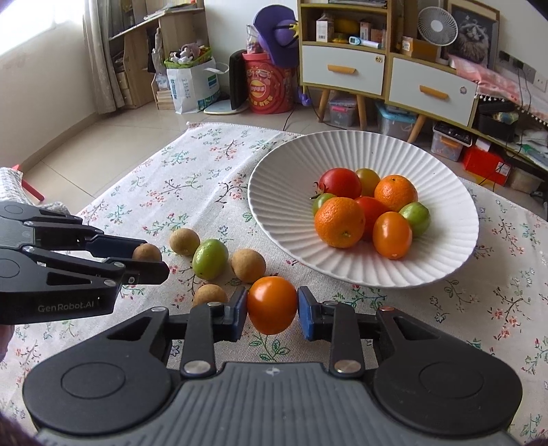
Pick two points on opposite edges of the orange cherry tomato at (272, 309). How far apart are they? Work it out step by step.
Physical size: about 3.2 cm
Endpoints: (272, 276), (272, 334)
Apparent size = 334 - 276 = 58 px
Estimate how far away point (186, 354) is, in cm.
6.1
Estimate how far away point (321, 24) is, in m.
0.774
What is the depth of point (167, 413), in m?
0.039
